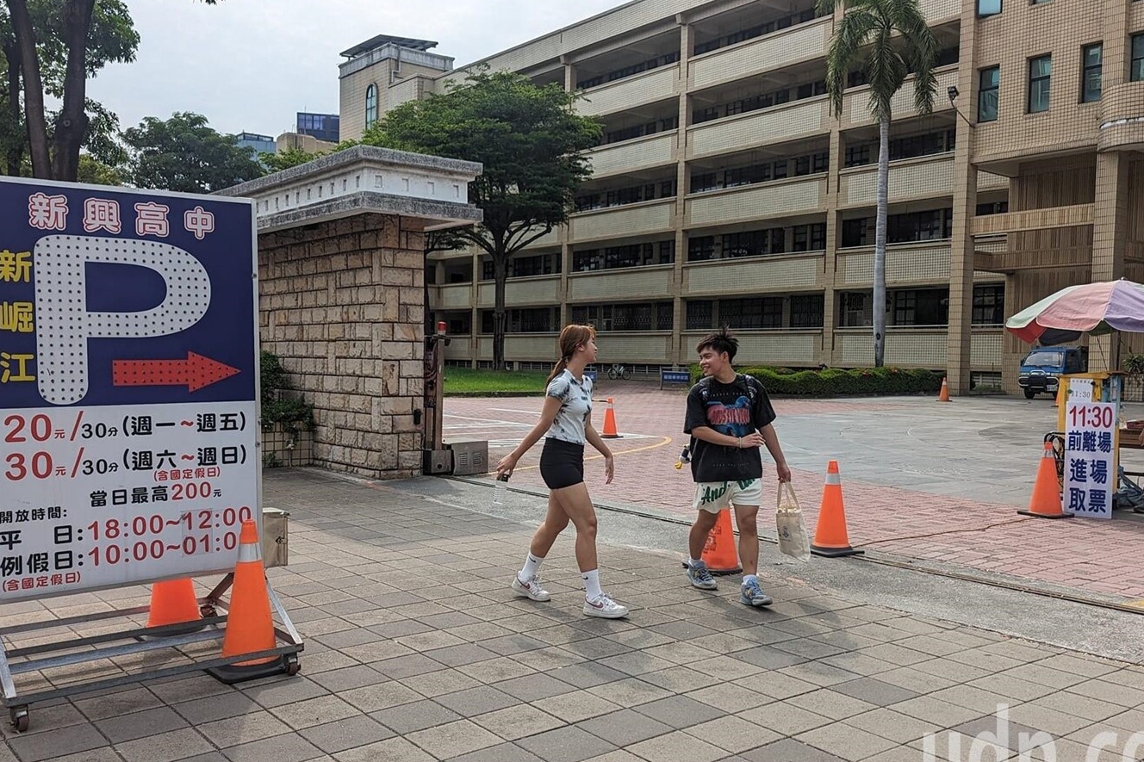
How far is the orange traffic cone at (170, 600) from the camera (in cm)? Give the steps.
Endpoints: (147, 615), (201, 615)
Physical size ~ 30.1 cm
Apparent size = 201 - 147 = 54 px
Focal length ~ 980 px
Depth = focal length * physical size / apparent size = 980 * 30.1 / 54 = 546.3 cm
